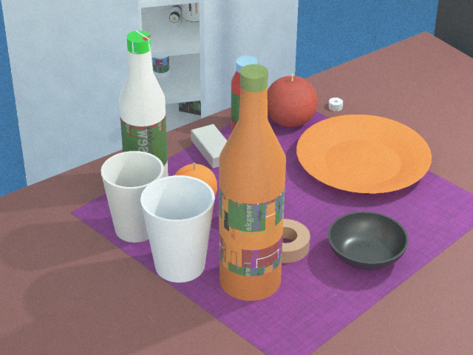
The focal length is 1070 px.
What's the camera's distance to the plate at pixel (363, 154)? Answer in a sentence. The plate at pixel (363, 154) sits 1.53 meters from the camera.
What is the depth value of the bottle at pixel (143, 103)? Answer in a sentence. The bottle at pixel (143, 103) is at a depth of 1.37 meters.
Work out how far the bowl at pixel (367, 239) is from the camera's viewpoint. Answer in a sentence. The depth of the bowl at pixel (367, 239) is 1.38 meters.
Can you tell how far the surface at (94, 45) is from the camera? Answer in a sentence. The image puts the surface at (94, 45) at a depth of 2.50 meters.
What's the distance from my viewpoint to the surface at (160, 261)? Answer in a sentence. The surface at (160, 261) appears at a camera distance of 1.31 meters.
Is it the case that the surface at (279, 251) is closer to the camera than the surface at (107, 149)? Yep
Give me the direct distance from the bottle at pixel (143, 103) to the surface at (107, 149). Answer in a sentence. The bottle at pixel (143, 103) and the surface at (107, 149) sit about 1.32 meters from each other.
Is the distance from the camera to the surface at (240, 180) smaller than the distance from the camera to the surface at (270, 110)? Yep
